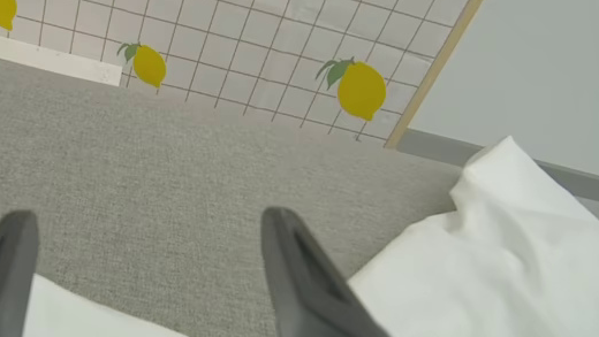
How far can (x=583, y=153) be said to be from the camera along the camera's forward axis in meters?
1.342

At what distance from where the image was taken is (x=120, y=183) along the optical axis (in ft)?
0.876

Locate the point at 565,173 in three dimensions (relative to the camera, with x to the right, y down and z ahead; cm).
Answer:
(52.6, 1.1, 135.2)

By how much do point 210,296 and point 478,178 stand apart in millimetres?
192

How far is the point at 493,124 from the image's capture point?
124.9 cm

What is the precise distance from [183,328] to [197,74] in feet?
2.348

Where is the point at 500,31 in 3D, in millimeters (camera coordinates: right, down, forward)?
(339, -241, 1139)

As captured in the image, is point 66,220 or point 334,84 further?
point 334,84

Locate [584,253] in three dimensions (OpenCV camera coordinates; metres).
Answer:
(0.133, 0.042, 0.317)

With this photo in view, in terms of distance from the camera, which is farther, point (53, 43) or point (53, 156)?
point (53, 43)

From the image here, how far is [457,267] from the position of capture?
27.8cm

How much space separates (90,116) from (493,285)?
221mm

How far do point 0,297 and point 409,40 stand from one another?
888 millimetres

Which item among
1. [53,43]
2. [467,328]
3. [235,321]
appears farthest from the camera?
[53,43]

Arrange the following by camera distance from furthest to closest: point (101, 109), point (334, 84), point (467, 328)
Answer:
point (334, 84) > point (101, 109) > point (467, 328)

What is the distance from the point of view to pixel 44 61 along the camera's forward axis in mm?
777

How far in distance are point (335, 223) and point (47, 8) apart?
25.84 inches

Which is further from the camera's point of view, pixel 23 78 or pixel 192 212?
pixel 23 78

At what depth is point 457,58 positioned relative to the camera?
1153 mm

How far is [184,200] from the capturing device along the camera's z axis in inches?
10.80

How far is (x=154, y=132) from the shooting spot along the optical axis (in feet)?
1.072

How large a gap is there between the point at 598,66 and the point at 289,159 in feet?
3.373

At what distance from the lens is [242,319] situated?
226mm
